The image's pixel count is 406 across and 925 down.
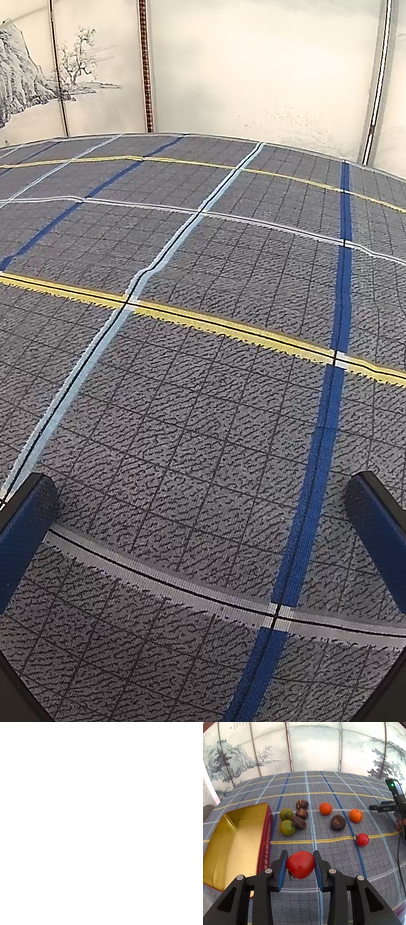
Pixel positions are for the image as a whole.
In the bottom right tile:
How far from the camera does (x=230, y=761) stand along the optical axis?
2.636 ft

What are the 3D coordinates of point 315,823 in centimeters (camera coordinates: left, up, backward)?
(-3.0, -0.1, -25.4)

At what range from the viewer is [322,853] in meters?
0.195

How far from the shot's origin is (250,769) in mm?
963

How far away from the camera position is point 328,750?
0.715 meters

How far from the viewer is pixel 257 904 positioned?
0.117ft

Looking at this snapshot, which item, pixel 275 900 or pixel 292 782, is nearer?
pixel 275 900

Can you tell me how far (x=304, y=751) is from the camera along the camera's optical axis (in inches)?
28.79

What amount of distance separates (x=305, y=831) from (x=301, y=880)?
0.119 metres

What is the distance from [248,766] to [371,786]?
1.319 m

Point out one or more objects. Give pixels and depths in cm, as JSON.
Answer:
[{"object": "gold tin", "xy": [236, 840], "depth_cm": 22.3}, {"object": "red tomato", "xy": [300, 864], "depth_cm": 8.8}]

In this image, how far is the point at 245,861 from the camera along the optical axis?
181 mm

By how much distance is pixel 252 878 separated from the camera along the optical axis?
64 millimetres

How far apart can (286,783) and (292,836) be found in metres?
0.334

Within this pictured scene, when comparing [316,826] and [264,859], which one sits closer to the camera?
[264,859]

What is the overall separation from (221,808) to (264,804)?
0.343m

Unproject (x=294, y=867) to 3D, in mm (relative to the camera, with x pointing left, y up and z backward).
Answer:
(9, -44, -87)

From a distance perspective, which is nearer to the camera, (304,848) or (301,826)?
(304,848)
